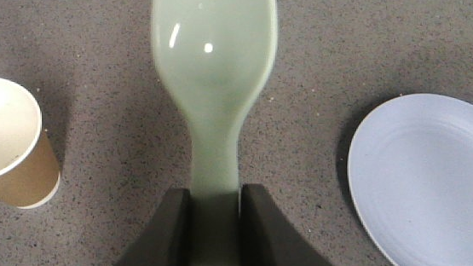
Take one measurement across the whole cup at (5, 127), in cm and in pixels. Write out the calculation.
Real size ≈ 10.9 cm
Opposite edges: (5, 79), (5, 202)
Size in the image = 202 - 79 = 123 px
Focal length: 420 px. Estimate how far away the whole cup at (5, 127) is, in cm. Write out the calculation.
Distance = focal length * real size / size in the image = 420 * 10.9 / 123 = 37.2 cm
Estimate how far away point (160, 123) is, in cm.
48.5
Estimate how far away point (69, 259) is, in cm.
40.8
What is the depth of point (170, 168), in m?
0.459
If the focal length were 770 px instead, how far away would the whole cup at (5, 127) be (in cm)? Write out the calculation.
Distance = focal length * real size / size in the image = 770 * 10.9 / 123 = 68.2 cm
